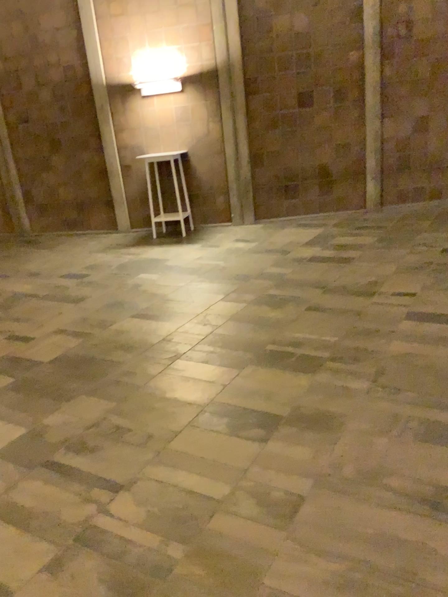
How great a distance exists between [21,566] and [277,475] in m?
1.05

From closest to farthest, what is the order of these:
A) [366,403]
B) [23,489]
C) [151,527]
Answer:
[151,527] < [23,489] < [366,403]

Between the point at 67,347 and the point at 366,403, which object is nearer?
the point at 366,403

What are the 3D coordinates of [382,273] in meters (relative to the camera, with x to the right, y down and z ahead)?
(1.49, -0.18, 4.64)

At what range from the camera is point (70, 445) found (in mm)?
2510

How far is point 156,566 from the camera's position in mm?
1745

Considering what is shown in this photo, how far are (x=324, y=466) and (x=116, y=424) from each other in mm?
1130

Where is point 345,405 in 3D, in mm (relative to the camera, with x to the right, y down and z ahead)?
(639, 595, 2594)

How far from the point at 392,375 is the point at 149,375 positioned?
1.48m

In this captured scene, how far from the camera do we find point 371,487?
2.00 metres

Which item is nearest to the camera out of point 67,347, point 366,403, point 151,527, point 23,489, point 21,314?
point 151,527

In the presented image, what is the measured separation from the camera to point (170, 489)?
6.97 ft

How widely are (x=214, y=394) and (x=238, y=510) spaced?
0.95 metres

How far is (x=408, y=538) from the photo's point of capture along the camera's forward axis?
1744 millimetres

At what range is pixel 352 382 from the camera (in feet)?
9.23

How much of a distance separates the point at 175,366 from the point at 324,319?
3.96 ft

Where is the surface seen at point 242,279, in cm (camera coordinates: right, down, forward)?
(19, -12, 485)

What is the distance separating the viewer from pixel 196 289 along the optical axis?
472cm

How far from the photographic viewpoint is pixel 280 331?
362cm

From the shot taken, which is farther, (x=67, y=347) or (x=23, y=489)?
(x=67, y=347)

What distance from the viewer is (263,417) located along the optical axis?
2.59m

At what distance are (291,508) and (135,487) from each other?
0.69 m
